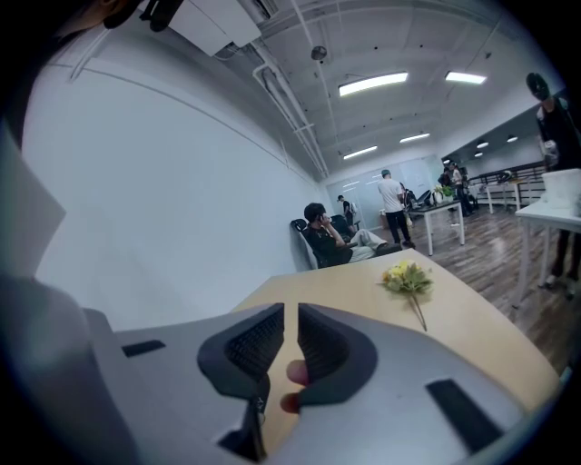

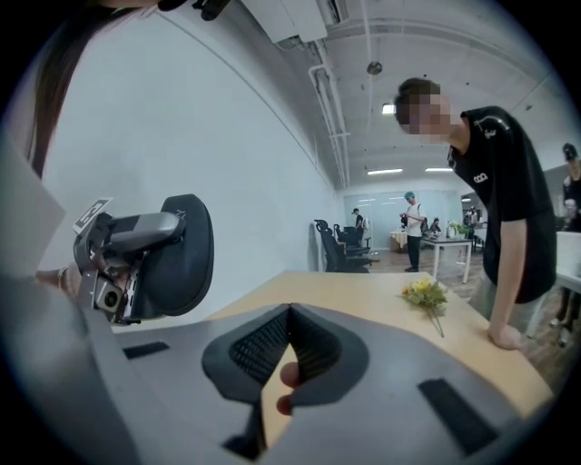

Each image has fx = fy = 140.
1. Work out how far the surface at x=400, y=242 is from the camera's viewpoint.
About 3.76 m.
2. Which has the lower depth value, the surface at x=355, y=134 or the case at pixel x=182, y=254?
The case at pixel x=182, y=254.
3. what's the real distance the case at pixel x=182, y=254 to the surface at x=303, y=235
About 1.44 m.
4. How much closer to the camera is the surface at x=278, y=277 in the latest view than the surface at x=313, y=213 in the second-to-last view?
0.56 m.
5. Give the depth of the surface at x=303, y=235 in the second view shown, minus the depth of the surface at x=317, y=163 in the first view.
-2.19 m.
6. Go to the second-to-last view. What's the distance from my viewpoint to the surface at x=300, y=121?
About 2.03 m.
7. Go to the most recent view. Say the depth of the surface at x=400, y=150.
About 3.36 m.
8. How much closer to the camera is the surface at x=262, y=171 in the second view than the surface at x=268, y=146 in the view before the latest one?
0.84 m.
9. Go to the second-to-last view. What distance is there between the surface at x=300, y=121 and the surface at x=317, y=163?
About 1.79 m.
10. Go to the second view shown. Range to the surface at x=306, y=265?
About 1.57 m.
